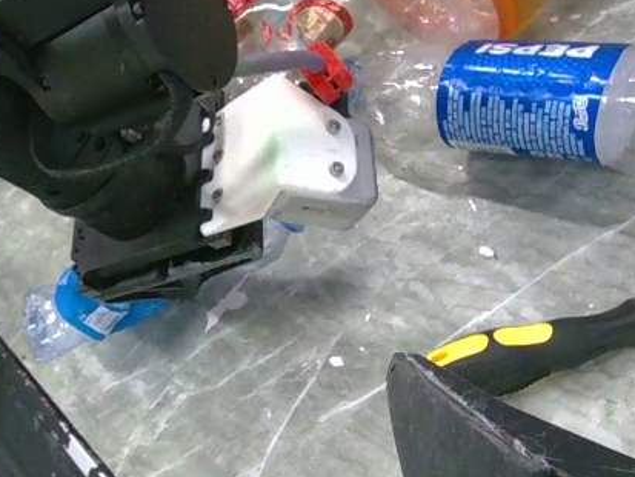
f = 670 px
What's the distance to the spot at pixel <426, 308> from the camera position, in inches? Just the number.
13.8
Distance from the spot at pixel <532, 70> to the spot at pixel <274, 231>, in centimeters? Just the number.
16.9
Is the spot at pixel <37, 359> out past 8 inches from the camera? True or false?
true
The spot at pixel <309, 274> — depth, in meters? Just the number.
0.388
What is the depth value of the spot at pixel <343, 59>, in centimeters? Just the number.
45.6
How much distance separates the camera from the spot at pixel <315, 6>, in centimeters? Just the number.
41.8
